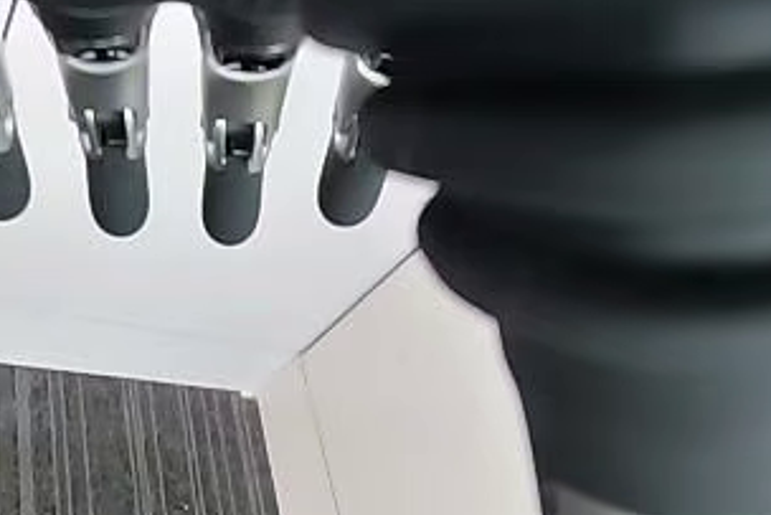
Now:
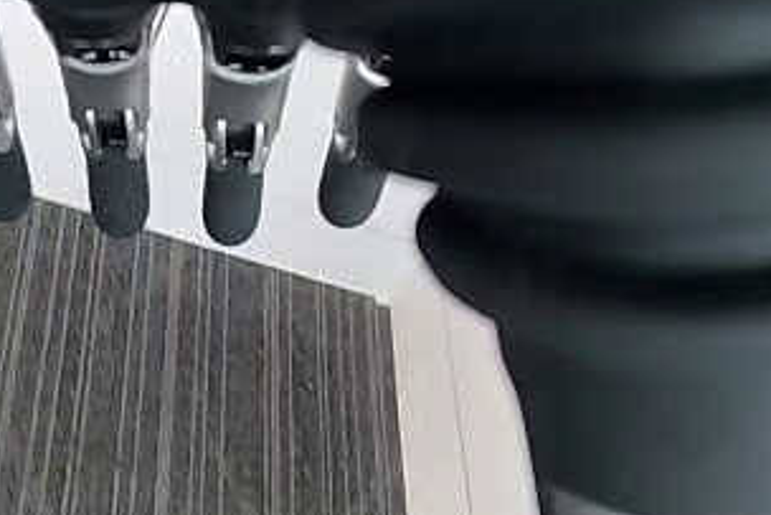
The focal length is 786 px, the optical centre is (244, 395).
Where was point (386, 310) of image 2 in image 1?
[254, 403]
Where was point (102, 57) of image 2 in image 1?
on the gripper
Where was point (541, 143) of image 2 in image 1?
on the gripper
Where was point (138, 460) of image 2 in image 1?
out of view
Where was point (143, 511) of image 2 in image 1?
out of view
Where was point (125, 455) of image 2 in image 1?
out of view
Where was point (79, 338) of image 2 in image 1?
out of view
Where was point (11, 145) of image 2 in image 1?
on the gripper
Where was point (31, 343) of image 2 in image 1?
out of view
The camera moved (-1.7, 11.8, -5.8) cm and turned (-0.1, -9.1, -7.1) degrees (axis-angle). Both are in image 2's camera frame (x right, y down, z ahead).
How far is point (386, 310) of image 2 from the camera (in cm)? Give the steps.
Same point in image 1: (254, 403)
Lens distortion: small
Corrected for the turn = (254, 403) rotated by (0.1, 9.1, 7.1) degrees = (379, 411)
Disparity in y = 411 - 310 = 101 px
Pixels from centre = 411 - 395 = 16 px
Depth = (focal length * move down - pixels from centre * move ahead) / disparity = (786 * 11.8 - 16 * (-5.8)) / 101 = (9274.8 - (-92.8)) / 101 = 9367.6 / 101 = 92.7 cm
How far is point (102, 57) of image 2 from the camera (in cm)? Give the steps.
Same point in image 1: it moves with the camera, so can't triangulate
Depth by eye ≈ 14.4 cm
